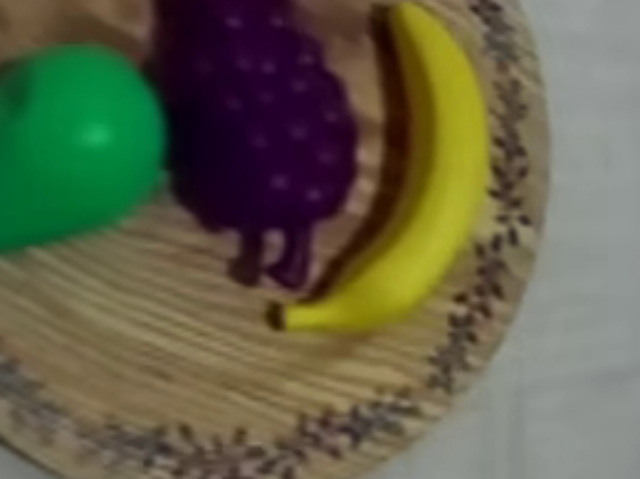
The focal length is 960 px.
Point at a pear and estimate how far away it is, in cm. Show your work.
Position in the image: (58, 166)
Opposite edges: (16, 62), (54, 241)
Span in the image = sqrt((54 - 16)^2 + (241 - 62)^2) = 183 px
True span: about 6.5 cm
Depth = focal length * true span / span in the image = 960 * 6.5 / 183 = 34.1 cm
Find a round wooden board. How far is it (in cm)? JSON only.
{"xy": [92, 339], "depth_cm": 37.9}
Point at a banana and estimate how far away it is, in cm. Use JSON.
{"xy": [394, 277], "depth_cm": 39.4}
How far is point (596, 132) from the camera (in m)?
0.475
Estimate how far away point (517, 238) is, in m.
0.441
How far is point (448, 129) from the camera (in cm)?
39.9
